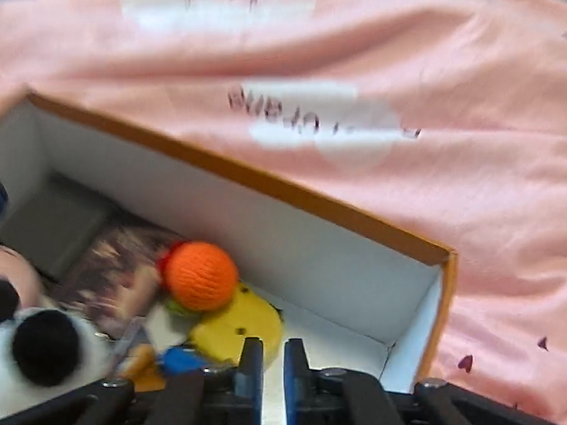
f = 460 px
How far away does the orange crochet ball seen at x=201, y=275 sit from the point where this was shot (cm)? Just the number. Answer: 27.1
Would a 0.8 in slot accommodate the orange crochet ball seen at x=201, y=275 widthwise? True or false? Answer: False
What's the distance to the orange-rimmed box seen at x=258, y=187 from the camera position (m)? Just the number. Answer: 0.236
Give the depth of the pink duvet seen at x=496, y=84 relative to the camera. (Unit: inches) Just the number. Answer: 14.3
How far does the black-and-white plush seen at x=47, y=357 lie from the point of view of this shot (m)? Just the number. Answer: 0.186
